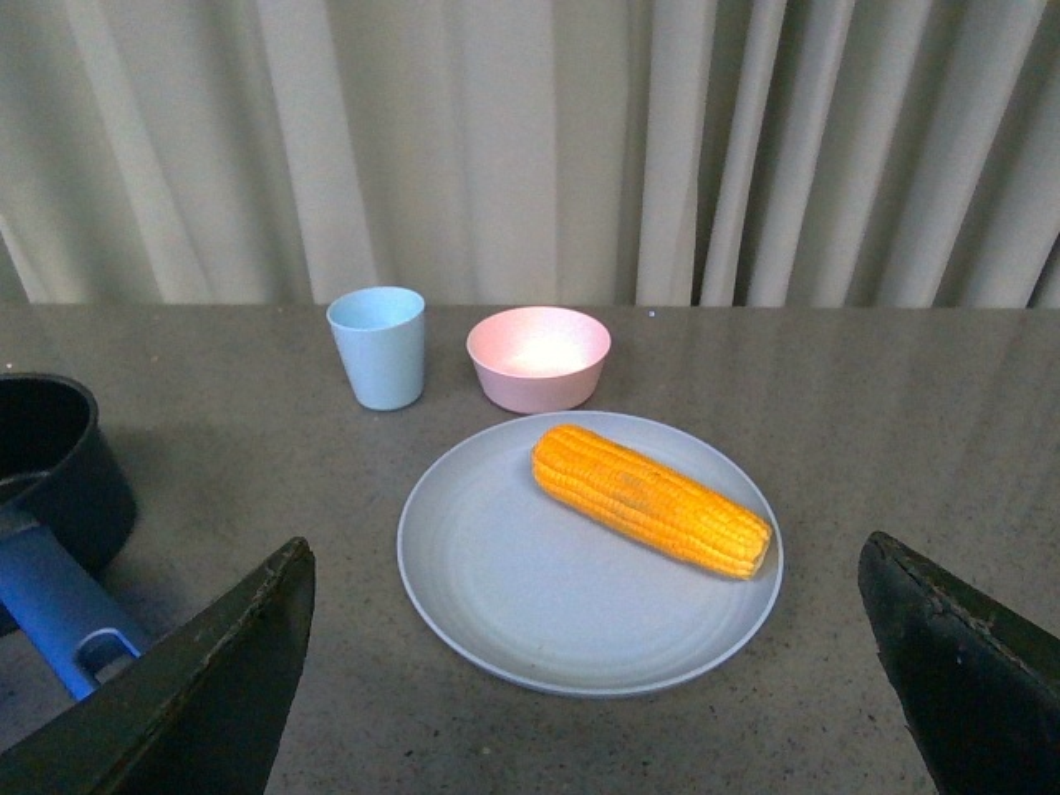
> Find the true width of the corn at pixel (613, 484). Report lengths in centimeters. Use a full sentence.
Edge to edge, the corn at pixel (613, 484) spans 4.7 cm.
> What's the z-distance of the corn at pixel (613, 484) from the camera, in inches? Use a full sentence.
Looking through the camera, the corn at pixel (613, 484) is about 15.7 in away.
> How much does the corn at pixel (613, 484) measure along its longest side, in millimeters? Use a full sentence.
Taking its longest dimension, the corn at pixel (613, 484) measures about 154 mm.
